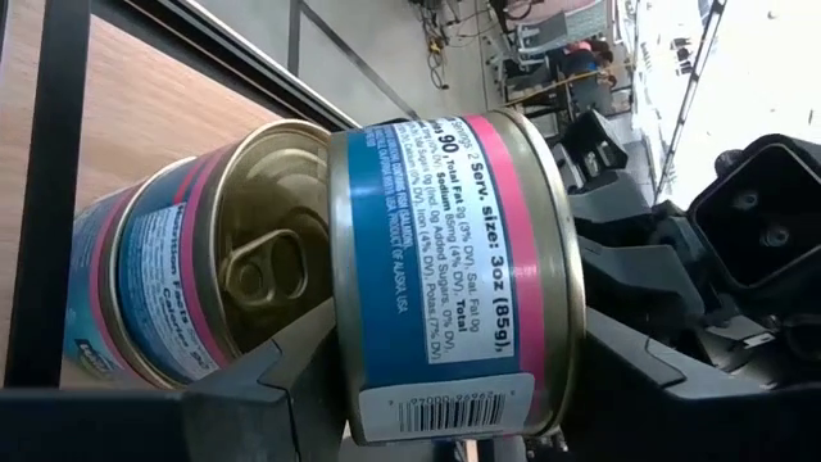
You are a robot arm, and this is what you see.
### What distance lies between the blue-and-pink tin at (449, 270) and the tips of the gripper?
Something like 3.9 cm.

